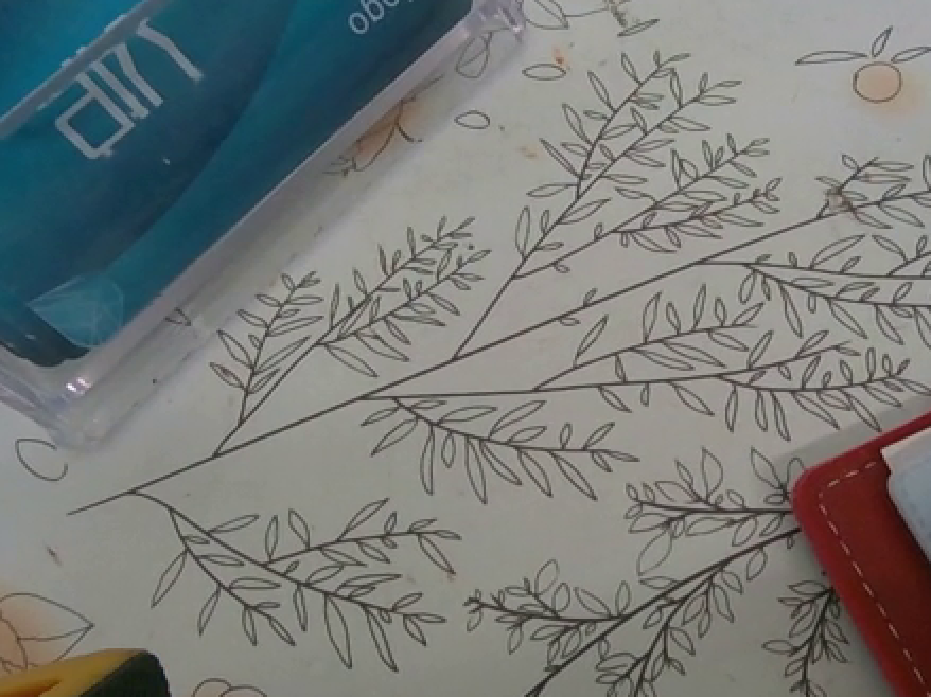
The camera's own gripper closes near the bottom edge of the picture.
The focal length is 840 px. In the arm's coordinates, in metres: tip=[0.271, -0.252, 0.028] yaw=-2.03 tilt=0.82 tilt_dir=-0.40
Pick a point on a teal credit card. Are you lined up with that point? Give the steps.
Teal credit card: pixel (124, 47)
Where the gripper would land if lowered vertically: (579, 691)
Offset right in the picture ~ -0.061 m
Offset up in the picture ~ 0.085 m
Picture right, in the arm's axes = (cos(yaw), sin(yaw)) = (cos(-2.03), sin(-2.03)) = (-0.443, -0.896)
Picture up, in the arm's axes = (-sin(yaw), cos(yaw)) = (0.896, -0.443)
Move = offset right * picture right + offset up * picture up = -0.061 * (-0.443, -0.896) + 0.085 * (0.896, -0.443) = (0.103, 0.017) m
Goal = tip + move = (0.271, -0.252) + (0.103, 0.017) = (0.374, -0.235) m
Length of the move = sqrt(0.103**2 + 0.017**2) = 0.104 m
Lined up (within 0.02 m)? 0.104 >= 0.02, so no
